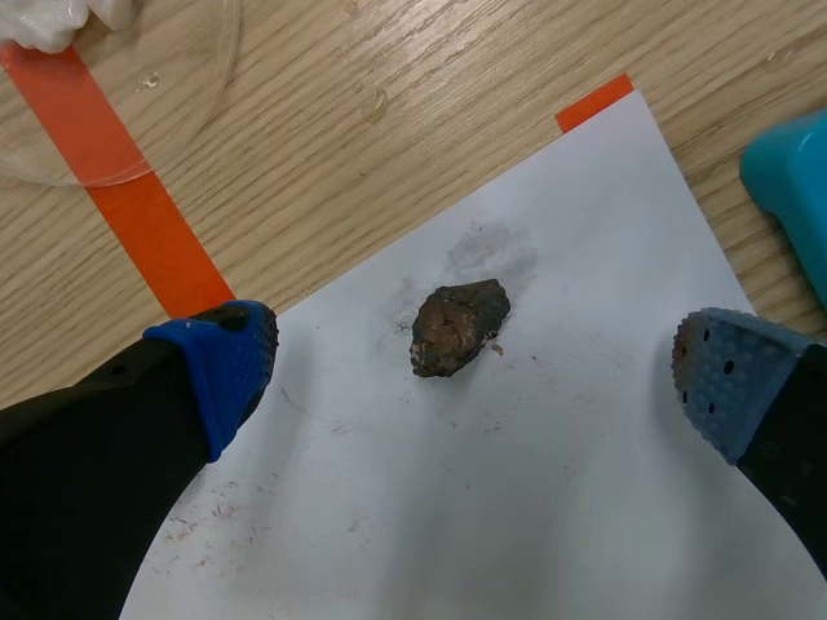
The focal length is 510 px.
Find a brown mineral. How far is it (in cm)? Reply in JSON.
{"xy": [459, 327], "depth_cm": 11.6}
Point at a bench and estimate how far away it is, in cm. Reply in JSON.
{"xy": [387, 118], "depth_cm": 12.9}
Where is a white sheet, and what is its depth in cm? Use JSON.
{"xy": [544, 516], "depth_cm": 14.1}
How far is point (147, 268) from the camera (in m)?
0.140
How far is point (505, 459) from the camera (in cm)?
13.9
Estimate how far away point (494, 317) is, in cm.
12.1
